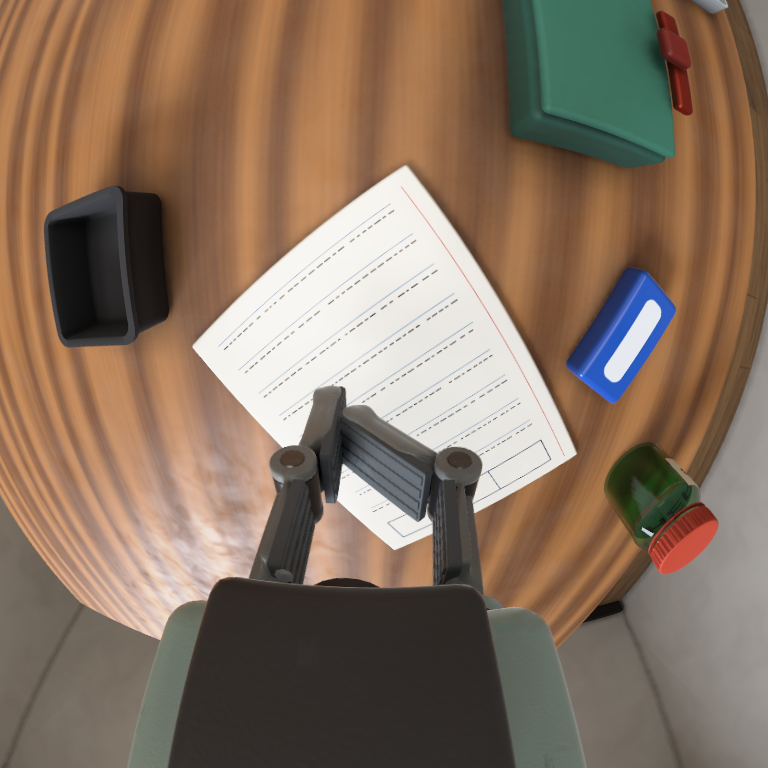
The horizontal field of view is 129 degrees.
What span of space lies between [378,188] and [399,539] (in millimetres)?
268

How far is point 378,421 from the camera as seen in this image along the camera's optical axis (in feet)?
0.393

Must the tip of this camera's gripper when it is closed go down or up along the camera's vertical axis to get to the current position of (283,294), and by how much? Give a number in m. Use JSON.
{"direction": "up", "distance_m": 0.072}

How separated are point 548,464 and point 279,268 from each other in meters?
0.237

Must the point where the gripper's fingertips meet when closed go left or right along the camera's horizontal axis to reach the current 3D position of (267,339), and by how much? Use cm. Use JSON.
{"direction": "left", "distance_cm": 6.6}

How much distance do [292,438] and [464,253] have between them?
0.167 m

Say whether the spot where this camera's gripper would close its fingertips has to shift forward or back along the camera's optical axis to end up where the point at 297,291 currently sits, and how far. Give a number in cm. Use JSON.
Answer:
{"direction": "forward", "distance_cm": 5.6}

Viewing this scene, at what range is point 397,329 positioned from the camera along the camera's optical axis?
20.0cm

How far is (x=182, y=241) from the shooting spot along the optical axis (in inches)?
7.11

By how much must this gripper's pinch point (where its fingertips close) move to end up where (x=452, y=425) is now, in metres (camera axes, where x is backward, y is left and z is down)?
(-0.092, -0.054, 0.010)

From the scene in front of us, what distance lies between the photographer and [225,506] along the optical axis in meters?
0.274

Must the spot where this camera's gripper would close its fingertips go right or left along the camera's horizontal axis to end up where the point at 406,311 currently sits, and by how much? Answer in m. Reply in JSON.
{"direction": "right", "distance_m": 0.021}

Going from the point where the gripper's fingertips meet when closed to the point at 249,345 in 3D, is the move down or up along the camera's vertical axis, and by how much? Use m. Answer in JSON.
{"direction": "up", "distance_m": 0.043}

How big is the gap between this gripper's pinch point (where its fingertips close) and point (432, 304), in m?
0.094

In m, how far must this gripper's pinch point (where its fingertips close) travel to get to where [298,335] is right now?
0.095

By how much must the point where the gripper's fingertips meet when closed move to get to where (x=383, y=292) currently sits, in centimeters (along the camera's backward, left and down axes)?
(-5.6, -0.7, -7.1)

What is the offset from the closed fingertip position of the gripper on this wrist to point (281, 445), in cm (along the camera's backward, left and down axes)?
(-10.2, 6.7, 2.6)

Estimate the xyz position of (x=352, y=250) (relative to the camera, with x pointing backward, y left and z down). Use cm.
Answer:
(-18.1, 1.8, -7.5)

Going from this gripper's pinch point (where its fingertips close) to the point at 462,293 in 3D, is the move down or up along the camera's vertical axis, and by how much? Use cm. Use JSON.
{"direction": "up", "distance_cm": 7.1}

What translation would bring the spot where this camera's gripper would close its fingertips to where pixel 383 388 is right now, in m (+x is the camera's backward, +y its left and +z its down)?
(-0.081, -0.007, -0.016)
